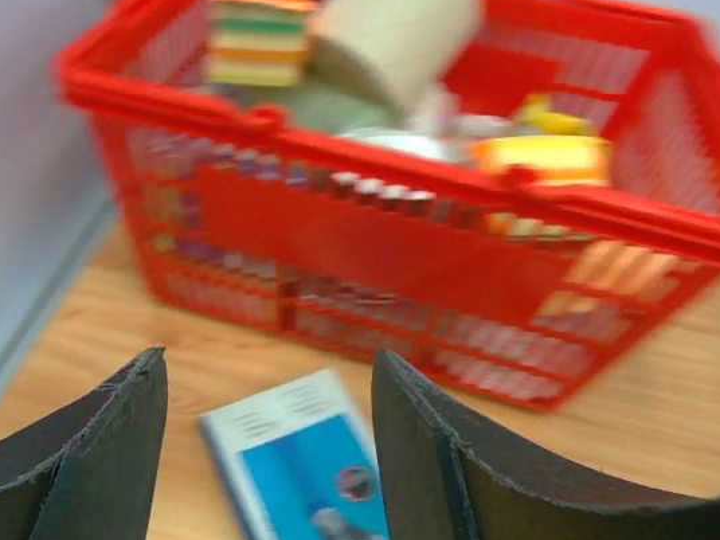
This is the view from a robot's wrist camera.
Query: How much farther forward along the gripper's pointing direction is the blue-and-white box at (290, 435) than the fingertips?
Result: ~0.109m
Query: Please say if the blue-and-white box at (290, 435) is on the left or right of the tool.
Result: right
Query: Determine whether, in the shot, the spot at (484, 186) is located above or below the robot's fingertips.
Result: above
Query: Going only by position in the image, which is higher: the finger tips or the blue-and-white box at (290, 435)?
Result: the finger tips
